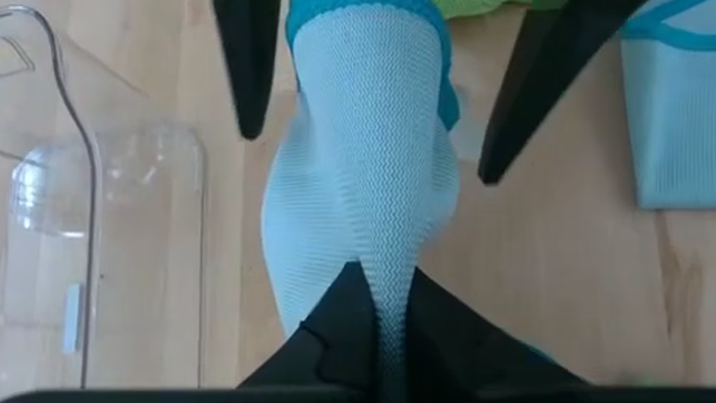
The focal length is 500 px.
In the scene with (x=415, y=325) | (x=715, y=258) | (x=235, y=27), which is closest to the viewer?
(x=415, y=325)

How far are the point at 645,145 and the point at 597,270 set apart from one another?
0.052 m

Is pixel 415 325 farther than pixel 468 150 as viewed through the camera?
No

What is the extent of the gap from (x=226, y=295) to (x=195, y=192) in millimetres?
59

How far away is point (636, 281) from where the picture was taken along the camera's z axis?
198 millimetres

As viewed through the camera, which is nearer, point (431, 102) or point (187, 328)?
point (431, 102)

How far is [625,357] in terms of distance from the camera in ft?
0.636

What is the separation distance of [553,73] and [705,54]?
0.387ft

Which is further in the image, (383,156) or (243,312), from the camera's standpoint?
(243,312)

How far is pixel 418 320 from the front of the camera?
7.9 cm

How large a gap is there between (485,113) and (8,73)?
320 mm

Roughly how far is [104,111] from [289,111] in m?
0.127

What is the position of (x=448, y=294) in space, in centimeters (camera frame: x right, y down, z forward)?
(1.6, 1.6, 8.9)

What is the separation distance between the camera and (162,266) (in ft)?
0.871

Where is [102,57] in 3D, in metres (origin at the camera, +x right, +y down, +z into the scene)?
(-0.161, -0.090, 0.306)

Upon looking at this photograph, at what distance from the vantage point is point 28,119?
317mm

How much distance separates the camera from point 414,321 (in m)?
0.081

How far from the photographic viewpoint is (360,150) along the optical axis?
0.092 m

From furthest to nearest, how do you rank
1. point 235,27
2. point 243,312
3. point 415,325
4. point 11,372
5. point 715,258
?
point 11,372 → point 243,312 → point 715,258 → point 235,27 → point 415,325

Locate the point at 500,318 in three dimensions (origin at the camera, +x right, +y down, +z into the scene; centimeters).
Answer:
(5.9, 4.9, 21.1)

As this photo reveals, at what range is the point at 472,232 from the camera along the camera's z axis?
0.220 m

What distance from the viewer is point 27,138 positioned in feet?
1.033
